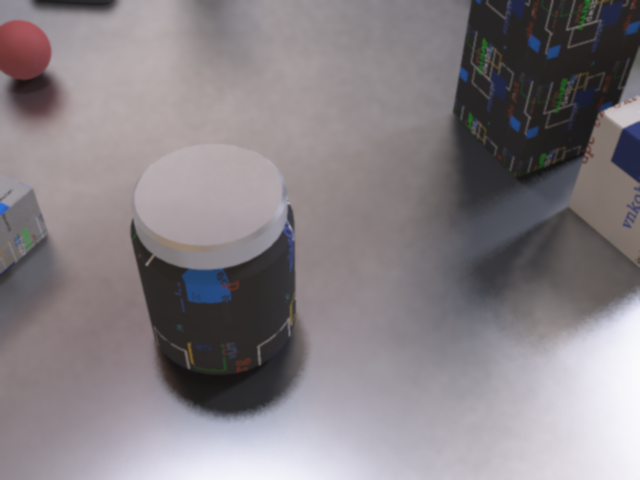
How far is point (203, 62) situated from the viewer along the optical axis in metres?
0.58

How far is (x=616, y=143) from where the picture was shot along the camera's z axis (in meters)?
0.43

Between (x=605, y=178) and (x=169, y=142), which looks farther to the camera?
(x=169, y=142)

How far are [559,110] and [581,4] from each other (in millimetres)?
72

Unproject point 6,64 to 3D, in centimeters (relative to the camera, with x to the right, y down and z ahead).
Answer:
(-21.3, -11.9, 54.2)

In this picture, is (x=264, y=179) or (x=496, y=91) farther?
(x=496, y=91)

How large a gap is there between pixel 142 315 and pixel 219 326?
7.7 cm

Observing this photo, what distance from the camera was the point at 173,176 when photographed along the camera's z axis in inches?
14.19

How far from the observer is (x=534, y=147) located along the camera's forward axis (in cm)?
48.9

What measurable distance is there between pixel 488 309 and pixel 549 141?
12.7 centimetres

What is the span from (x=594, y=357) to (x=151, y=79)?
352mm

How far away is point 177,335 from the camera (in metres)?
0.38

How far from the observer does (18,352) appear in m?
0.41

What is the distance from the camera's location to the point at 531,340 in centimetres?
41.7

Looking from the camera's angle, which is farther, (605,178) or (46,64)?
(46,64)

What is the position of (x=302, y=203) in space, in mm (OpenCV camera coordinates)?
(-11, -22, 484)

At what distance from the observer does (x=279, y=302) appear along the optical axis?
0.38 metres

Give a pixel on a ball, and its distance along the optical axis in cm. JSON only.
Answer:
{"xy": [23, 49], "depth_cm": 53.9}
